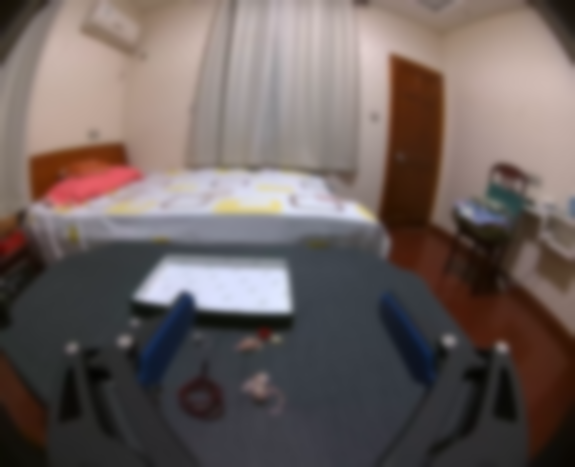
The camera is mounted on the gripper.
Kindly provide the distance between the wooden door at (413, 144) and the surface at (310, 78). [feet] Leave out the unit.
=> 4.3
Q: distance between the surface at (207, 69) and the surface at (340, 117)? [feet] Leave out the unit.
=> 4.5
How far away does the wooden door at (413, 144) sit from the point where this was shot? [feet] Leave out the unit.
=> 6.6
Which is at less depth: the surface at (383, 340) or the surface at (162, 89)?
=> surface at (383, 340)
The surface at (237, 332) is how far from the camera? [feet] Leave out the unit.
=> 1.2
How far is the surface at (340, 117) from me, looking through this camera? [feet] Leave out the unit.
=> 6.1
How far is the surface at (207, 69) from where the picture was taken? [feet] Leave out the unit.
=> 5.2
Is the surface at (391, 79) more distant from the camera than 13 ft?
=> no
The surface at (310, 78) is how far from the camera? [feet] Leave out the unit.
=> 5.6
